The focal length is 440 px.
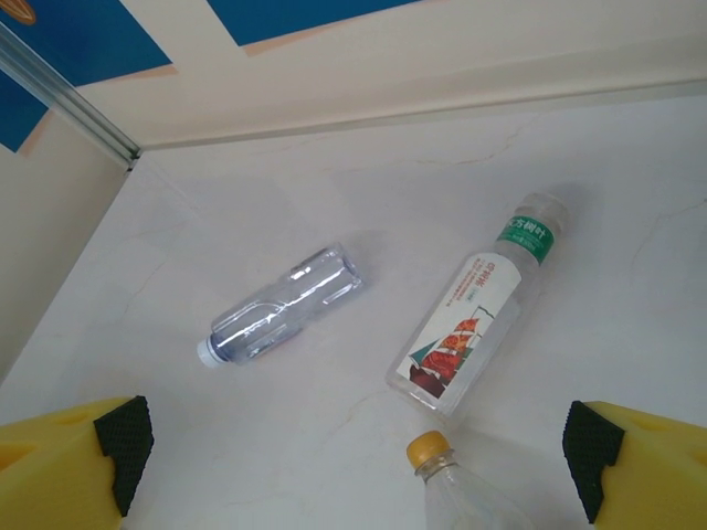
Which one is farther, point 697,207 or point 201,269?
point 201,269

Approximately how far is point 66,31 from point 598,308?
748 millimetres

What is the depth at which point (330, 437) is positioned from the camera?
37.9 centimetres

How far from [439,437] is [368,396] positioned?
0.304 ft

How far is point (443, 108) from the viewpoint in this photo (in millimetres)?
529

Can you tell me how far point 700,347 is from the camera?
30.1cm

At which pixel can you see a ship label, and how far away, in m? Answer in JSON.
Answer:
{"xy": [475, 320], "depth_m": 0.311}

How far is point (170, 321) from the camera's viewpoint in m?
0.535

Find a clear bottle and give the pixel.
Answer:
(285, 305)

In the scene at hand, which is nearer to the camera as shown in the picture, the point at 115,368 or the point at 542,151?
the point at 542,151

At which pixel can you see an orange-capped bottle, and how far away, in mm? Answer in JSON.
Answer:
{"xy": [464, 486], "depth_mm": 287}

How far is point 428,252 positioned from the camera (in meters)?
0.431

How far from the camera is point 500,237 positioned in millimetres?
357

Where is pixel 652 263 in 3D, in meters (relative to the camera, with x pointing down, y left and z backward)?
(-0.001, -0.239, -0.341)

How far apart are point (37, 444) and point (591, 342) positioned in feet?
1.159

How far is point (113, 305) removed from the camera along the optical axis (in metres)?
0.599

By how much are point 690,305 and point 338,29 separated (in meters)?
0.426

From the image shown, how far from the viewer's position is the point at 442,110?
52.2 cm

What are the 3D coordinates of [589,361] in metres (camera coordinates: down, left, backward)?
(0.073, -0.180, -0.325)

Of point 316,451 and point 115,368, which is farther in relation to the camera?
point 115,368
